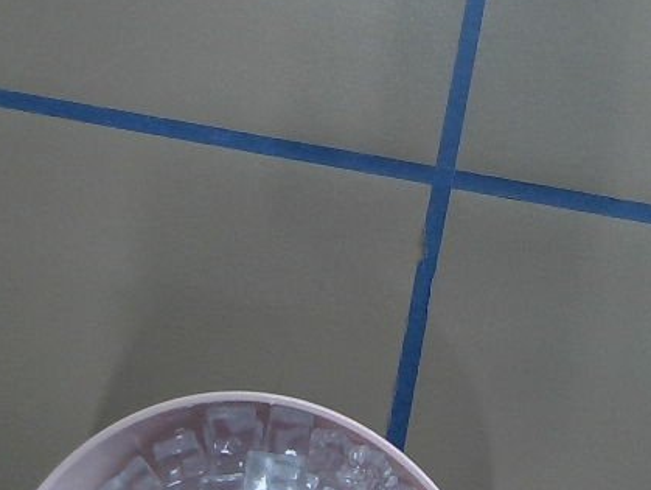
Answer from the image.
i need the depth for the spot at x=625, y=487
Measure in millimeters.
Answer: Depth: 363 mm.
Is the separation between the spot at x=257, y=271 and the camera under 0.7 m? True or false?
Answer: True
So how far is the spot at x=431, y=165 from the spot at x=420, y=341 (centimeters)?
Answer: About 9.2 cm.
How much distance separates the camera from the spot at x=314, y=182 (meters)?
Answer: Approximately 0.383 m.
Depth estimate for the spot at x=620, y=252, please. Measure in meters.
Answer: That's 0.369 m.
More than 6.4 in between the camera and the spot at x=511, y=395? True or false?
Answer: True
